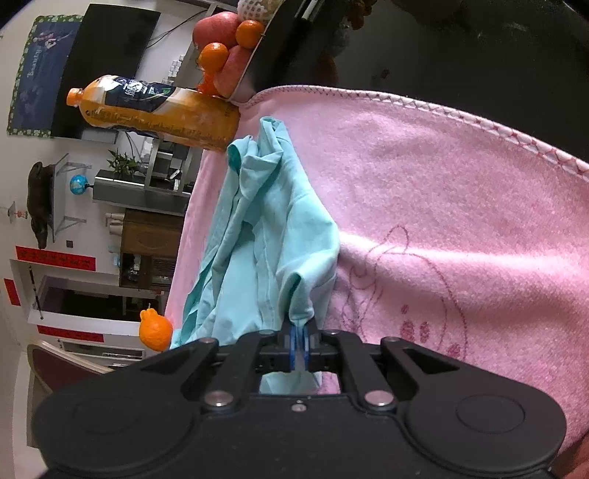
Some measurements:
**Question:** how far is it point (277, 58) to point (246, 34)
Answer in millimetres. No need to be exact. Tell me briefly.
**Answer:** 54 mm

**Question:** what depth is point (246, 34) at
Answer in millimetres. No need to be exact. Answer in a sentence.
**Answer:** The depth is 244 mm.

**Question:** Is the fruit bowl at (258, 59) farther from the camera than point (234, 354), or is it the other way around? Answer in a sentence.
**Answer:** The fruit bowl at (258, 59) is further away.

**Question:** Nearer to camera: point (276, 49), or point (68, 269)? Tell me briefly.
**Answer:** Going with point (276, 49).

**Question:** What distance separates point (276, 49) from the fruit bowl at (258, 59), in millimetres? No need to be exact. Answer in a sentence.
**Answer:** The distance is about 27 mm.

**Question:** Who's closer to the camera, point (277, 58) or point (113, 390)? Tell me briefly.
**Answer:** Going with point (113, 390).

